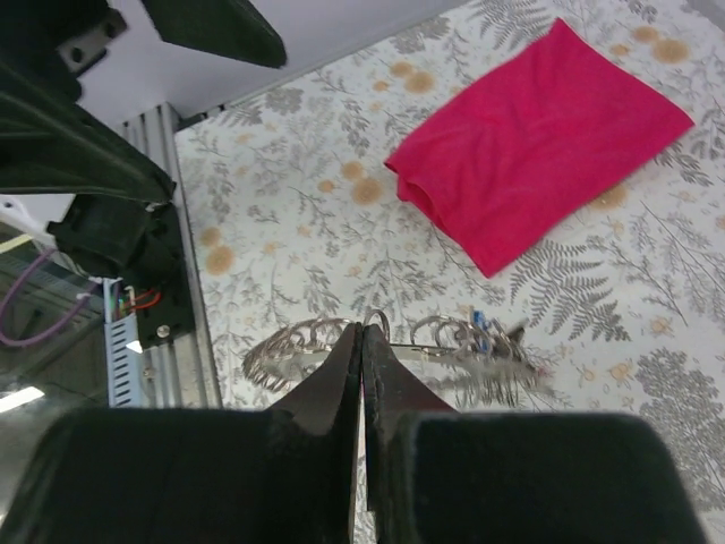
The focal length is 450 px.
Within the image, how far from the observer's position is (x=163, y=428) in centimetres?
3.4

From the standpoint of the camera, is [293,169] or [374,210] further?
[293,169]

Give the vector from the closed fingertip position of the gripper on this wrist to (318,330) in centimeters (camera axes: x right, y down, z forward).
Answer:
(-5.2, 4.0, 33.8)

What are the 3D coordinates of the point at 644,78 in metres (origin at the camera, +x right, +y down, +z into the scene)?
(0.331, -0.237, 0.523)

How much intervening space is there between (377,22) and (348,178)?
311 millimetres

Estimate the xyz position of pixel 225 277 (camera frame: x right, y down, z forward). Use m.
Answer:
(-0.172, 0.000, 0.543)

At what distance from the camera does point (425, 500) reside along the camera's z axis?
0.031 metres

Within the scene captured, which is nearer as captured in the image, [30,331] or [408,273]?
[408,273]

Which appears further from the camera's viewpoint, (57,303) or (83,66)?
(57,303)

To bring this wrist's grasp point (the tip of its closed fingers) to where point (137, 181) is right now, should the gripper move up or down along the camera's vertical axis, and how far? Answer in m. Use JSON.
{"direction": "up", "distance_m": 0.050}

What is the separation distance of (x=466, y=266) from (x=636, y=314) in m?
0.167

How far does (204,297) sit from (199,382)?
0.339 feet

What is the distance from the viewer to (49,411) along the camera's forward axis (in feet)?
1.715

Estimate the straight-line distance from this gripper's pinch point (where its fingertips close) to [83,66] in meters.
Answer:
0.181

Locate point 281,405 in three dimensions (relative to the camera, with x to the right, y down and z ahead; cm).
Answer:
(-1.6, 2.4, 8.2)

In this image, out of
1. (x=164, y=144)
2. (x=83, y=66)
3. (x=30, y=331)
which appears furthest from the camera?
(x=164, y=144)

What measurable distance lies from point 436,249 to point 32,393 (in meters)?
0.520

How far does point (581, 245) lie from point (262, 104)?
479 mm

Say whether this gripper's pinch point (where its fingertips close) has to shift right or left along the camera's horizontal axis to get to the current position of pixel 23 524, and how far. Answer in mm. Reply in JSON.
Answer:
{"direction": "left", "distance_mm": 22}

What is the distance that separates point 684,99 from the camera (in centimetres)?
50.0

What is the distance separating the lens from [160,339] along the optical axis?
518 mm

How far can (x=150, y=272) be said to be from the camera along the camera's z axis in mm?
518

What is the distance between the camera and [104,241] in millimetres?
437

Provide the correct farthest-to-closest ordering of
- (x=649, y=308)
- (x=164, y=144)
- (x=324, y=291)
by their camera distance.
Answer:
(x=164, y=144)
(x=324, y=291)
(x=649, y=308)

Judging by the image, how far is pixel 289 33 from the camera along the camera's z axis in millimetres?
671

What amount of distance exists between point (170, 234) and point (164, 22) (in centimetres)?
42.1

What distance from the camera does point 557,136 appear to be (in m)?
0.496
